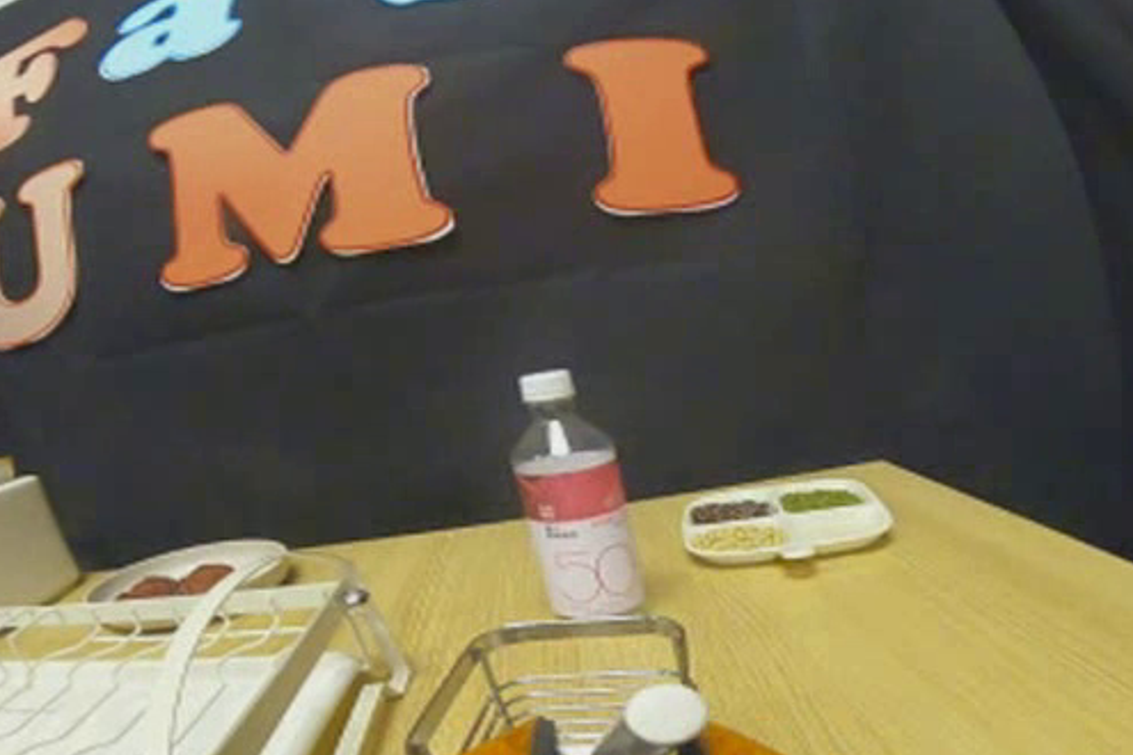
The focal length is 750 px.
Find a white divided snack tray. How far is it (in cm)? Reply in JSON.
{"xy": [786, 520], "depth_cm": 56.4}
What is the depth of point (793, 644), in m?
0.407
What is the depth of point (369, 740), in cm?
34.7
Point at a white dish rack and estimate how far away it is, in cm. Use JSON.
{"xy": [24, 721], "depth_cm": 34.5}
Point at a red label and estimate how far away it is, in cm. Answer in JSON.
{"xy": [573, 504], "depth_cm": 42.8}
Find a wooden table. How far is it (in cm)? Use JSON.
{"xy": [1122, 698], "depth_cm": 27.9}
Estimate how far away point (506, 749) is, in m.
0.136
